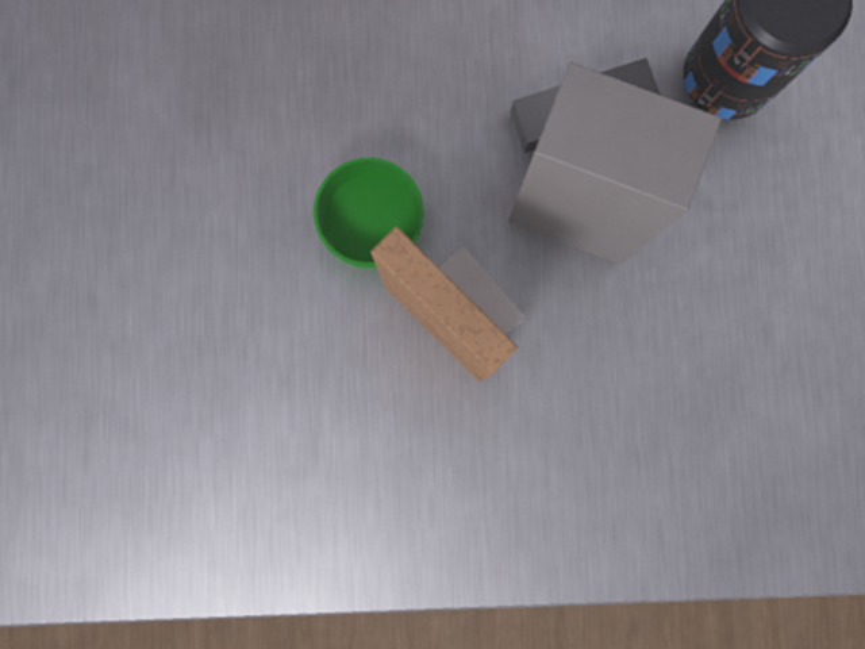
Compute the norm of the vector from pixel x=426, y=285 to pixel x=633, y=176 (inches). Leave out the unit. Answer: 5
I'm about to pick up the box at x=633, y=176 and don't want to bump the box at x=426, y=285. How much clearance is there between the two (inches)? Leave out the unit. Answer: 3
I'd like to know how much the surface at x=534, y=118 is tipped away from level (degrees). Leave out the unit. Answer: 0
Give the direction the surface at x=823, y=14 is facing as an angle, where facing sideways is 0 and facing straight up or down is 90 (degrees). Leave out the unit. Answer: 90
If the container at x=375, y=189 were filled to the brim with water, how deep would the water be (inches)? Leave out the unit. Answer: 1
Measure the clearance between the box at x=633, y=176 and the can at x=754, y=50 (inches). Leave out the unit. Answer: 3
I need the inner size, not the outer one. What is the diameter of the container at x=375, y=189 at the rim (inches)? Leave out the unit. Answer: 3
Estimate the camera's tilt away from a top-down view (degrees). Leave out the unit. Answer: 6
